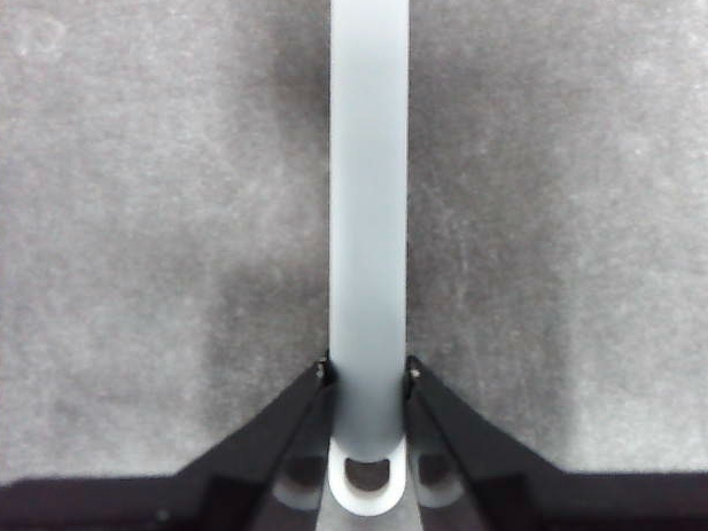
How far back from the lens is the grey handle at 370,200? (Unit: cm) Around 11.4 cm
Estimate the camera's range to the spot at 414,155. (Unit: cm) Around 14.1 cm
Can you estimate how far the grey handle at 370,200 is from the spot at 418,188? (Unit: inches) Around 1.2 in
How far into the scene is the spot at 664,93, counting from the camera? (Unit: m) Around 0.142 m
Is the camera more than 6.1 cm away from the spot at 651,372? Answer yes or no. Yes
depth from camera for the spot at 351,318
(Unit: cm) Around 11.5 cm
